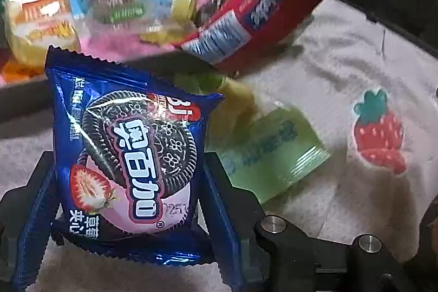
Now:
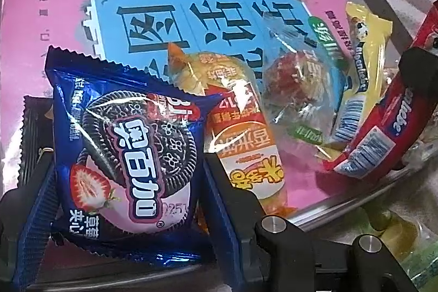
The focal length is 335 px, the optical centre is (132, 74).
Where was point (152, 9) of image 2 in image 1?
out of view
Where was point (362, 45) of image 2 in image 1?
out of view
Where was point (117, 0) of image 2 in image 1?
out of view
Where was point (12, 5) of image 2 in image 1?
out of view
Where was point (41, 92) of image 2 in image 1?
out of view
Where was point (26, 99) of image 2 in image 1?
out of view
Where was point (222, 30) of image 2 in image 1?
out of view
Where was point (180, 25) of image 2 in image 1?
out of view
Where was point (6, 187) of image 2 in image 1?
out of view
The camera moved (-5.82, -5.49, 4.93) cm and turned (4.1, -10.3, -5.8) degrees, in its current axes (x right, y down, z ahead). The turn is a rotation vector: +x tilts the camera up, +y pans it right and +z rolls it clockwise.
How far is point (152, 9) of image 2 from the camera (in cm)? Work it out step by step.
In image 1: out of view, so can't triangulate
Depth by eye ≈ 21.2 cm
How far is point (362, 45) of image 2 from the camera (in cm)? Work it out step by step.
In image 1: out of view, so can't triangulate
Depth by eye ≈ 17.2 cm
